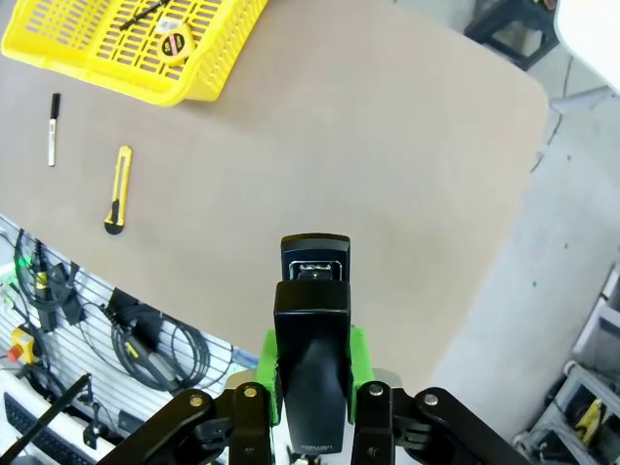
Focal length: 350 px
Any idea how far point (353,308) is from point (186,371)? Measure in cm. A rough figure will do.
approx. 44 centimetres
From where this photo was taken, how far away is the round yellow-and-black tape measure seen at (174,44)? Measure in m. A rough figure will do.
approx. 0.45 metres
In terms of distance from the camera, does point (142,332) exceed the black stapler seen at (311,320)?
yes
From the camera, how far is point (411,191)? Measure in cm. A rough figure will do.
approx. 50 centimetres
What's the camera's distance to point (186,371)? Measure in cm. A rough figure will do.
approx. 72 centimetres
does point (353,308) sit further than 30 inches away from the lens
no
